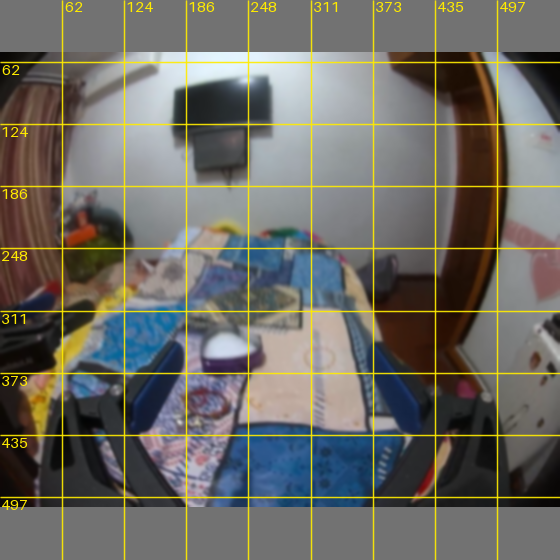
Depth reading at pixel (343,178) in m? 1.44 meters
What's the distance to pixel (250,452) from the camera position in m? 0.18 meters
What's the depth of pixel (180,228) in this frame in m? 1.61 meters
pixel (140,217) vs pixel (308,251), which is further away pixel (140,217)
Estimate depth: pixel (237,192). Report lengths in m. 1.50 meters
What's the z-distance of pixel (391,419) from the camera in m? 0.22 meters
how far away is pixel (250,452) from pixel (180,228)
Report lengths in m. 1.72 meters
